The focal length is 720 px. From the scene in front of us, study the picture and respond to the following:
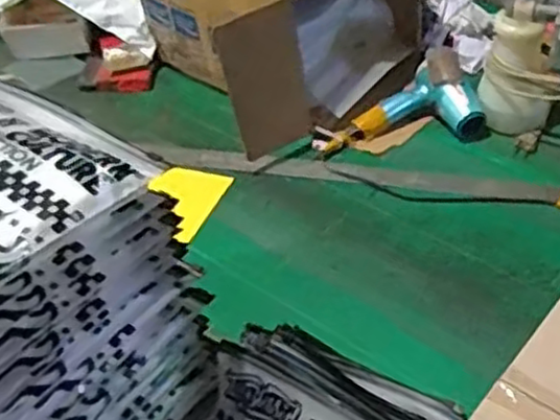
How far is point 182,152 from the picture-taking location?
1082 mm

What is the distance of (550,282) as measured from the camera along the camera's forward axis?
81.1 cm

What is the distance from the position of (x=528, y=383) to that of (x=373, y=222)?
289 millimetres

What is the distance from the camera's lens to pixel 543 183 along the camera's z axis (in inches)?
38.84

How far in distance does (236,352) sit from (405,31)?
27.32 inches

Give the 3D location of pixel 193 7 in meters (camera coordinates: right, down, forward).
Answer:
(-0.114, -0.295, 1.121)

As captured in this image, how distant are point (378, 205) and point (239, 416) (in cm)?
35.0

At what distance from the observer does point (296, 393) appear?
65.5cm

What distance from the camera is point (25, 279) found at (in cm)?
55.2

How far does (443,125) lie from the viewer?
1078 mm

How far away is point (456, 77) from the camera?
1057mm

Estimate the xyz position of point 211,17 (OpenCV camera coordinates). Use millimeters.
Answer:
(-87, -276, 1095)

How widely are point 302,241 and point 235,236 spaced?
0.083 meters

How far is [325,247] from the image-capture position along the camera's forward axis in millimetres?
905

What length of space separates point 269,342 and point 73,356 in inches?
7.23

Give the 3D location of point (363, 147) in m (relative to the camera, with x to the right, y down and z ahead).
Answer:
(0.127, -0.092, 1.069)

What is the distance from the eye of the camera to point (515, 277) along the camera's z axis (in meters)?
0.812
